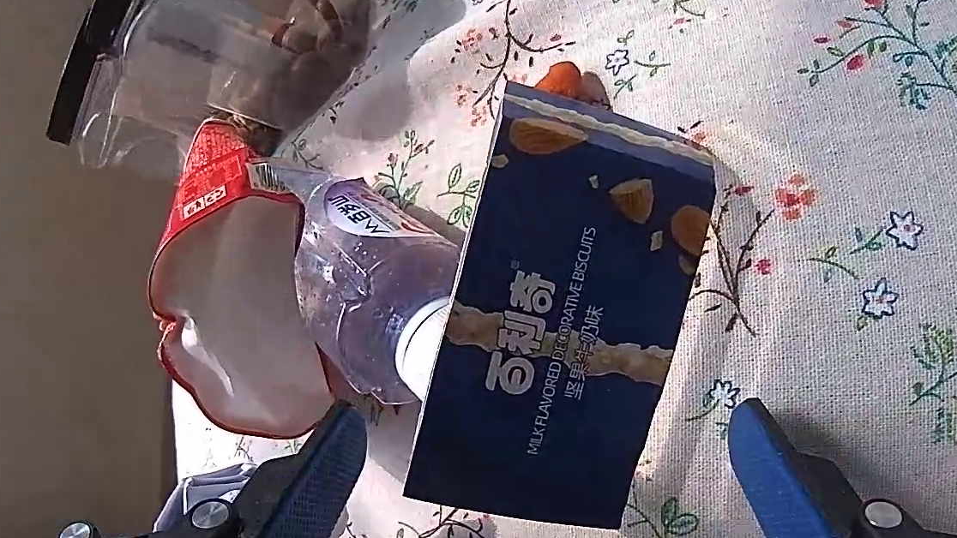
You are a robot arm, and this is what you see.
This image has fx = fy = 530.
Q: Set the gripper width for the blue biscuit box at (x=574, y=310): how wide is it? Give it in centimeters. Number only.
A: 5.4
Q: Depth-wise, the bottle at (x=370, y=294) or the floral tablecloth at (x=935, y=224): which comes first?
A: floral tablecloth
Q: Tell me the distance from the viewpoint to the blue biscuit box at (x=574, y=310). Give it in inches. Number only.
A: 4.6
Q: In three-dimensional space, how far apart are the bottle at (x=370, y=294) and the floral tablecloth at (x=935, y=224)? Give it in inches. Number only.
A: 5.8
